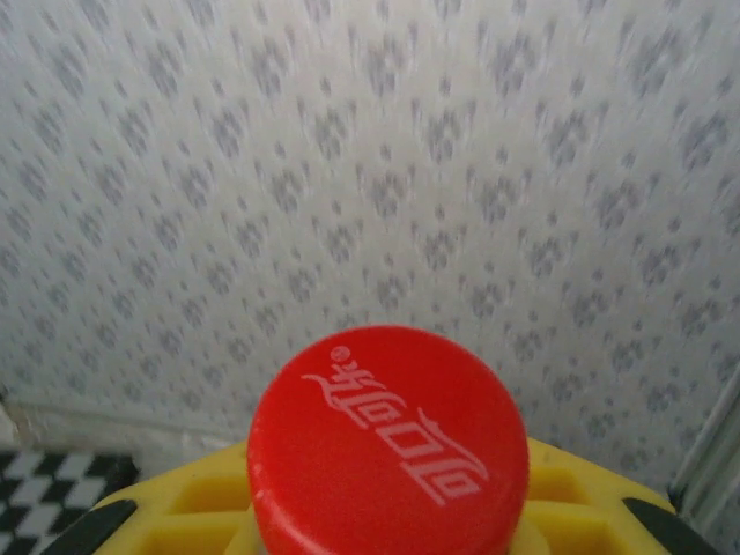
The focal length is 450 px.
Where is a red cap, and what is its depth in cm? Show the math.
Pixel: (386, 448)
Opposite edges: (249, 440), (525, 440)
Span in pixels = 525 - 249 = 276 px
Physical span ~ 3.6 cm
Distance = focal length * physical span / span in pixels = 450 * 3.6 / 276 = 5.9 cm
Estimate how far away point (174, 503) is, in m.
0.067
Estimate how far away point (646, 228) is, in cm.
45.3
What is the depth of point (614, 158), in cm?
42.3
